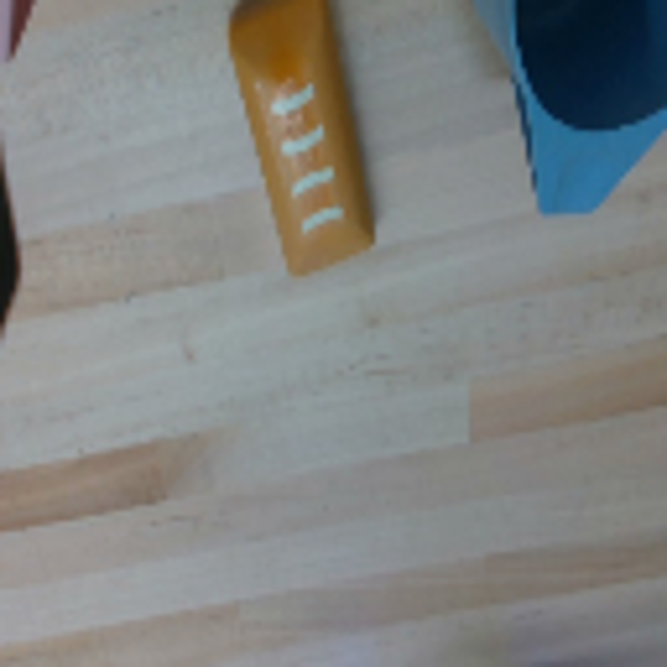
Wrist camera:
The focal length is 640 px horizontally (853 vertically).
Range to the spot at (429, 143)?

Somewhere near 33.3 centimeters.

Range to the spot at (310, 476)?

Somewhere near 41.0 centimeters.

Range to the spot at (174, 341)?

Somewhere near 37.5 centimeters.

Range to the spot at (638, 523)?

Somewhere near 42.4 centimeters.

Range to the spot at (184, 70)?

Somewhere near 32.0 centimeters.

